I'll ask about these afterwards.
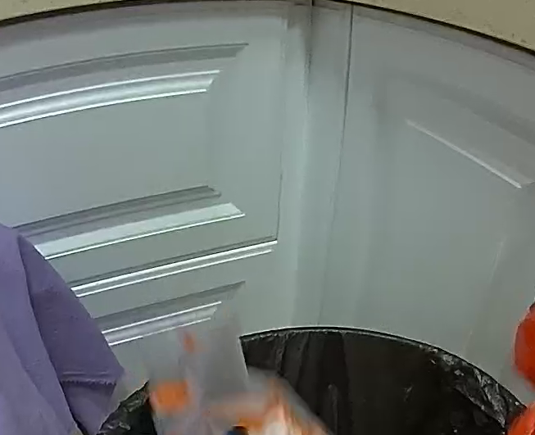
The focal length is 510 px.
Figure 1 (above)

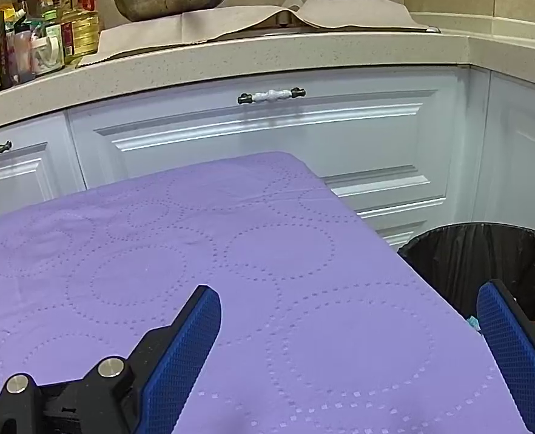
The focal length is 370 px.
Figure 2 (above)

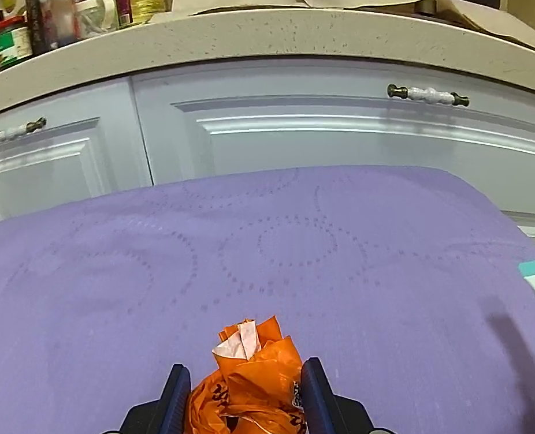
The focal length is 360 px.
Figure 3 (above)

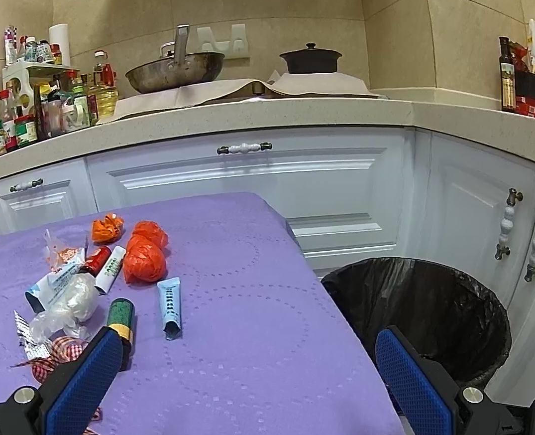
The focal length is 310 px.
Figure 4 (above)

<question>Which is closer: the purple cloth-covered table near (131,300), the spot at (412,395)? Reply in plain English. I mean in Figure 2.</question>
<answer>Closer: the spot at (412,395)</answer>
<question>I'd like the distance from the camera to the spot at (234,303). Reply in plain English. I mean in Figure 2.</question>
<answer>The spot at (234,303) sits about 29.8 cm away.</answer>
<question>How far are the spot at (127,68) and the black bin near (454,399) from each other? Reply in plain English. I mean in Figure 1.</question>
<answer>Looks like 41.1 cm.</answer>
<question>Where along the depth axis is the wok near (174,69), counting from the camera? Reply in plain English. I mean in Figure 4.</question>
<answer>The depth is 75.4 cm.</answer>
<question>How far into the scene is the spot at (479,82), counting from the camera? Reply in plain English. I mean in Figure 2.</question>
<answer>Depth: 62.5 cm.</answer>
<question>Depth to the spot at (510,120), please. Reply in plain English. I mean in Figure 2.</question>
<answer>Roughly 56.3 cm from the viewpoint.</answer>
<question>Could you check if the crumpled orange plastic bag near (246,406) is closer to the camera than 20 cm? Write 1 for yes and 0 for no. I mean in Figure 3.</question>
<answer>1</answer>
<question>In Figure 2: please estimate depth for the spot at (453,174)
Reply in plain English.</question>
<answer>76.8 cm, roughly.</answer>
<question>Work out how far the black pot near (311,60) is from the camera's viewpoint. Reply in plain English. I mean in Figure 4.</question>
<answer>About 83.7 cm from the camera.</answer>
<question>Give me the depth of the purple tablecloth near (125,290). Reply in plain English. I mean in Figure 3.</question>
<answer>Maybe 22.2 cm.</answer>
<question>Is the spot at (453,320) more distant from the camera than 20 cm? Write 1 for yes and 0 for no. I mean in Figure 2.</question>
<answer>1</answer>
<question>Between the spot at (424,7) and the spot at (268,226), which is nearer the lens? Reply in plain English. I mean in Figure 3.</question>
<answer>The spot at (268,226).</answer>
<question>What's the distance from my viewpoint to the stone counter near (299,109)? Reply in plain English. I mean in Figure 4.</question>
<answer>63.0 cm, roughly.</answer>
